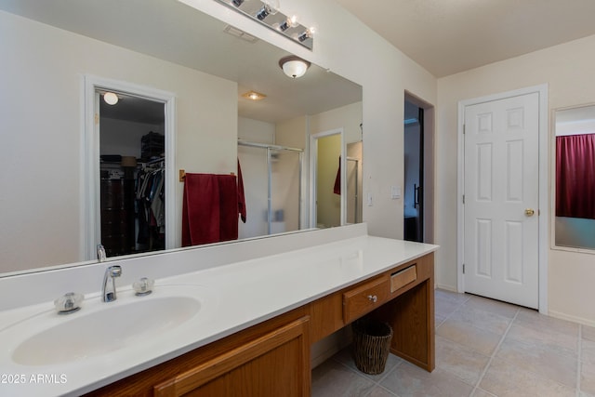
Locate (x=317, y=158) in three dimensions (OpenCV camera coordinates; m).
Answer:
(0.13, -0.26, 1.76)

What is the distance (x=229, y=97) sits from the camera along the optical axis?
131 centimetres

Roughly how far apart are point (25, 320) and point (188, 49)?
1.09 meters

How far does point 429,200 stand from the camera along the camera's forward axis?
3064 millimetres

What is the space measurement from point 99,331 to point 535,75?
11.6ft

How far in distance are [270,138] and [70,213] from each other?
93cm

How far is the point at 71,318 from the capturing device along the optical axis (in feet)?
2.51

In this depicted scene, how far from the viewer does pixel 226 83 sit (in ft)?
4.25

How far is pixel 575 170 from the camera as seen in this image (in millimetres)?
2268

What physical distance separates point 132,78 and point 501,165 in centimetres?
304

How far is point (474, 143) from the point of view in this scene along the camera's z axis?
9.04ft

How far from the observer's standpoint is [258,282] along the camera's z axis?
3.46 feet

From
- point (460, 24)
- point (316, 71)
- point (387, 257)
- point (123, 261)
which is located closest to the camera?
point (123, 261)

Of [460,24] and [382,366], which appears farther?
[460,24]

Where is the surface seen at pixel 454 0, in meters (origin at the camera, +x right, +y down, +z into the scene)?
(1.01, -1.28, 1.74)

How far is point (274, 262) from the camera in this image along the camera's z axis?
53.2 inches

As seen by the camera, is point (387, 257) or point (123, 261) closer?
point (123, 261)

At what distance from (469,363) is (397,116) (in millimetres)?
1902

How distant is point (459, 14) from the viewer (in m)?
1.89

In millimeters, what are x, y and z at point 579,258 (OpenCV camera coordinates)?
(2370, 507, 2264)

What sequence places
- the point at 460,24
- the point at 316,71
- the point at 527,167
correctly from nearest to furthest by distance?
1. the point at 316,71
2. the point at 460,24
3. the point at 527,167

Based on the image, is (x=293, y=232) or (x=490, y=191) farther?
(x=490, y=191)

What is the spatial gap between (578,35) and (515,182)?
4.06 ft
